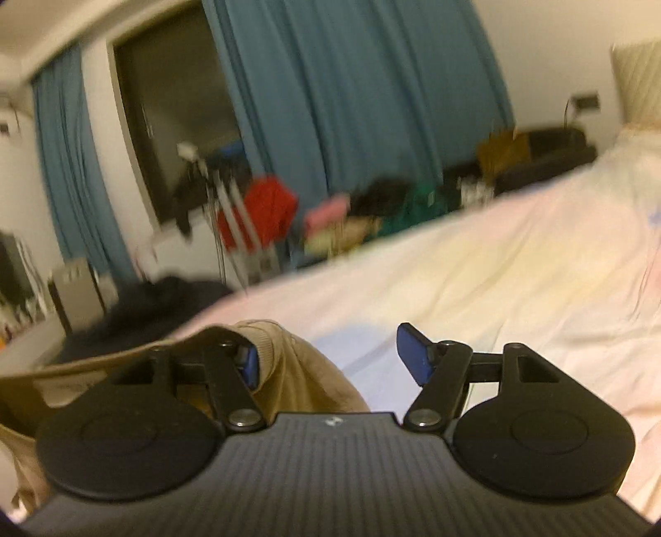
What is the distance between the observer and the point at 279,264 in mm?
1419

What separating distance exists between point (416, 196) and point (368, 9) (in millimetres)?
1169

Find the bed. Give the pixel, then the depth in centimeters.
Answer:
(475, 269), 45.2 centimeters

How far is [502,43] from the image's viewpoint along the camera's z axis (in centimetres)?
134.5

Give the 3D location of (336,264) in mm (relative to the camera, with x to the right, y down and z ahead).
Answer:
(-2, 17, 659)

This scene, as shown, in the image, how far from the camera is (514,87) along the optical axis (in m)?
1.469

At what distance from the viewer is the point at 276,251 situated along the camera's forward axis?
4.729 feet

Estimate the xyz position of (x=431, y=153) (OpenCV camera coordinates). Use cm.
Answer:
(52.1, -56.7, 156.1)

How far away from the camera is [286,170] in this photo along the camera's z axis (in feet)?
4.806

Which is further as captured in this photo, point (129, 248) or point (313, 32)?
point (129, 248)

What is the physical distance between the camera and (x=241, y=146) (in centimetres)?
163.2

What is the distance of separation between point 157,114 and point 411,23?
163.6 cm

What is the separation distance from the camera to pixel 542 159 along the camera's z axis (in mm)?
1006

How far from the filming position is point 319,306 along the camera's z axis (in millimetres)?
505

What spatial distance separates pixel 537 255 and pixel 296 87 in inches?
55.24

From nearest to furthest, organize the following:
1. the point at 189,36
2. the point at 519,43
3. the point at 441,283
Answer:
1. the point at 441,283
2. the point at 519,43
3. the point at 189,36

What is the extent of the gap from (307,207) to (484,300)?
1.217 metres

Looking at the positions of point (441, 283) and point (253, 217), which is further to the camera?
point (253, 217)
